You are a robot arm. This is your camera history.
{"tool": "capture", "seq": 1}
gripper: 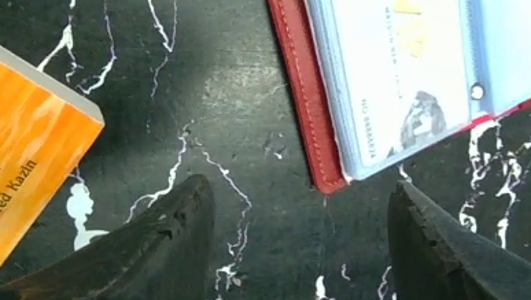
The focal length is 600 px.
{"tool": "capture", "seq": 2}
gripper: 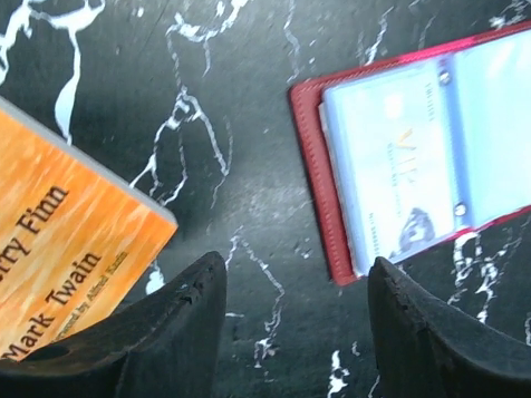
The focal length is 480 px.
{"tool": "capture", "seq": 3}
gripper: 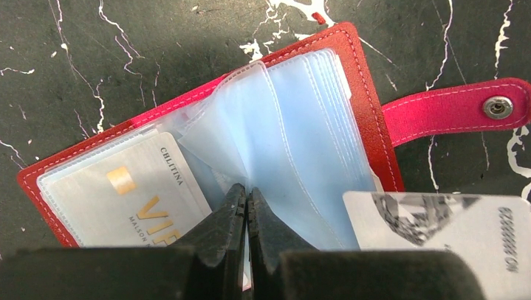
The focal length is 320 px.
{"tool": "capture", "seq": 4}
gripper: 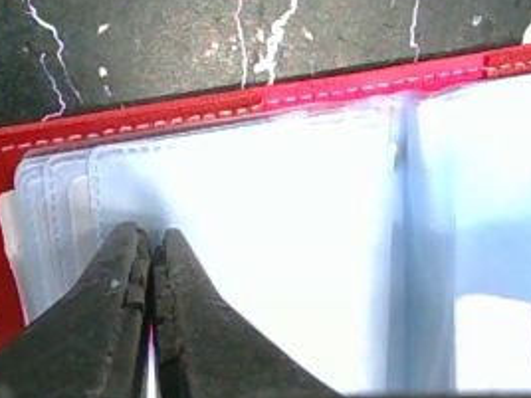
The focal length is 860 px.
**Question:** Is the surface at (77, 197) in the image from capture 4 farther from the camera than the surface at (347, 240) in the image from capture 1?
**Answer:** No.

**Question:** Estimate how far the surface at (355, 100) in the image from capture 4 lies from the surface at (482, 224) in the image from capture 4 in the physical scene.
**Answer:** 3.4cm.

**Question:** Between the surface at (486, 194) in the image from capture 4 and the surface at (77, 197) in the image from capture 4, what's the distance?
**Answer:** 7.6cm.

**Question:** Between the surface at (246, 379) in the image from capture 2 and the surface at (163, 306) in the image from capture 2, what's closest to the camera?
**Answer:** The surface at (163, 306) in the image from capture 2.

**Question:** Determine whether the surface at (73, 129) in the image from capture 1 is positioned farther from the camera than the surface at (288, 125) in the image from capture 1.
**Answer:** No.

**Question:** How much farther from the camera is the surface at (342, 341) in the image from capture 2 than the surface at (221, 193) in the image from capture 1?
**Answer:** 3.5cm.

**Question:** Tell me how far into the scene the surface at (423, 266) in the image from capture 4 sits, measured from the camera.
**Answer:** 16.9cm.

